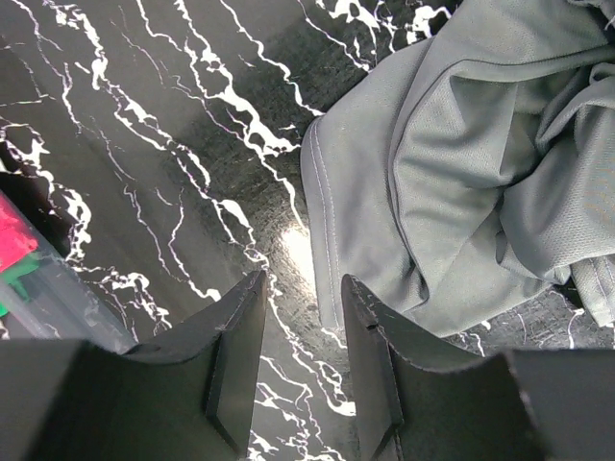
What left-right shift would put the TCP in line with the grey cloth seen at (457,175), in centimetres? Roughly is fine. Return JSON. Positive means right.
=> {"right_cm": 9}
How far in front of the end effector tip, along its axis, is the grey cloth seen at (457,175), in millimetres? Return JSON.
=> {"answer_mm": 93}
